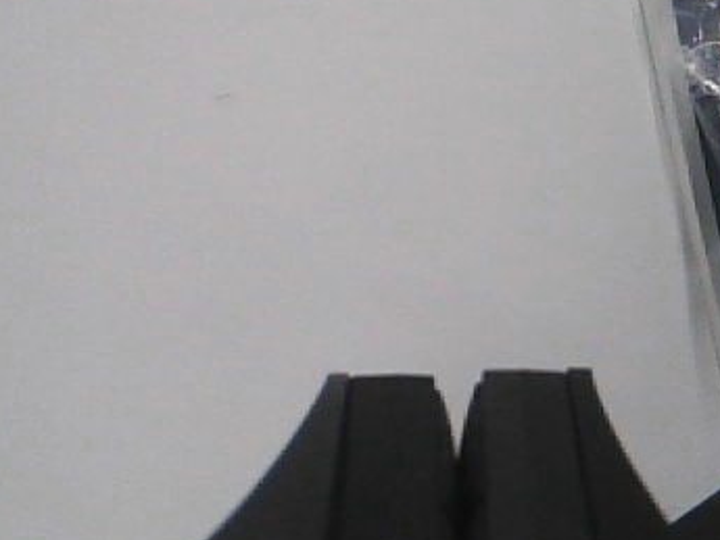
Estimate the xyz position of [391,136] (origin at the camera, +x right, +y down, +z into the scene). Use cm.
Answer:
(2.5, -10.6, 81.1)

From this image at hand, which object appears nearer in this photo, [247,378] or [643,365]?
[247,378]

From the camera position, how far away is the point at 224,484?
792 millimetres

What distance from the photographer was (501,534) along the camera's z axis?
0.09m

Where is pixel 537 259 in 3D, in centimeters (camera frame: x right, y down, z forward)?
(15.6, -0.8, 89.8)

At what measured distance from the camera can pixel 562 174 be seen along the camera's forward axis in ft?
2.94

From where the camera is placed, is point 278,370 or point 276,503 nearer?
point 276,503

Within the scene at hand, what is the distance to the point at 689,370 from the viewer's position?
1003 mm

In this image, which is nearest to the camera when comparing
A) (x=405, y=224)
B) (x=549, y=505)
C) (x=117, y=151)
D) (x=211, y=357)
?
(x=549, y=505)

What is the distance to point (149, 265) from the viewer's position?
0.74 metres

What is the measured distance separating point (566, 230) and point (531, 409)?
0.82 m

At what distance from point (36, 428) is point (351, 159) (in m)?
0.29

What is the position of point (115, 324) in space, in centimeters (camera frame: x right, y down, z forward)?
(-16.7, 3.7, 73.4)

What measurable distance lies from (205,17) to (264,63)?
0.05 metres

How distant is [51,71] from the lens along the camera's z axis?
0.69 meters

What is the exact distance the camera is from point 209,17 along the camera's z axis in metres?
0.73

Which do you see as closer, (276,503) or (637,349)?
(276,503)

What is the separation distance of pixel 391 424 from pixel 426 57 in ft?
2.40

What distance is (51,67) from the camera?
685 mm

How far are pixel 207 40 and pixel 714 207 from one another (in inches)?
20.25

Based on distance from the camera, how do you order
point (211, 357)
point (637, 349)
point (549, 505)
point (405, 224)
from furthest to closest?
point (637, 349), point (405, 224), point (211, 357), point (549, 505)

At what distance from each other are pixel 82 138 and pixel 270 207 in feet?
0.47

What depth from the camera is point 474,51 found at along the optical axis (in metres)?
0.84
